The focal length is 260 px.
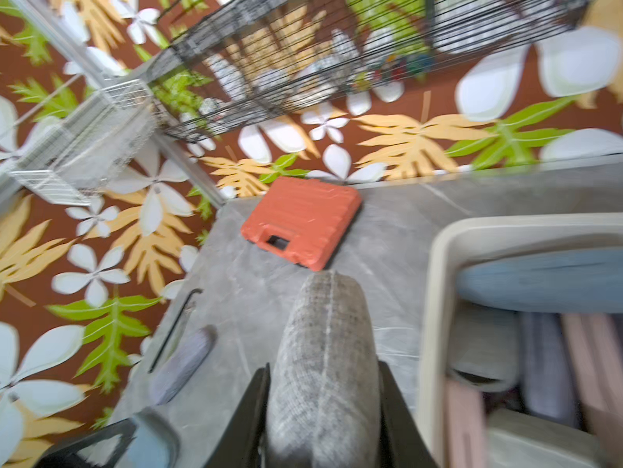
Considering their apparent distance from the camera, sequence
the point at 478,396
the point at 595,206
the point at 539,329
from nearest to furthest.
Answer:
the point at 478,396
the point at 539,329
the point at 595,206

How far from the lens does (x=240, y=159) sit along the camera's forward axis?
0.743 m

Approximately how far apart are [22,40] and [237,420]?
821mm

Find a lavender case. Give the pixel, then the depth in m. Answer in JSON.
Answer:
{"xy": [182, 364], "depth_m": 0.536}

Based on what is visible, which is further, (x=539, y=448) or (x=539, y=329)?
(x=539, y=329)

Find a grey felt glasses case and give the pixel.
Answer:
(325,324)

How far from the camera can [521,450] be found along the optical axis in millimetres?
197

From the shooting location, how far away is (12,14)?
19.55 inches

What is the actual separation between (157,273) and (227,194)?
0.324 m

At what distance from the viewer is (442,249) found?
280 millimetres

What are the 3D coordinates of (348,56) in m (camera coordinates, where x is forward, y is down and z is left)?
(0.441, -0.277, -0.061)

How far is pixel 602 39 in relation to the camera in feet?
1.134

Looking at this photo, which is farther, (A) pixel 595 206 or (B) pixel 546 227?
(A) pixel 595 206

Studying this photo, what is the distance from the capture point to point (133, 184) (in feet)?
2.269

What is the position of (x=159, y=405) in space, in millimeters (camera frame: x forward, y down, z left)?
(528, 326, 312)

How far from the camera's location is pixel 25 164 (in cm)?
49.0

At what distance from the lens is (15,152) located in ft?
1.633

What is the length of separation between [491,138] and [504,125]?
28mm

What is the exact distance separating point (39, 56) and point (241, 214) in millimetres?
529
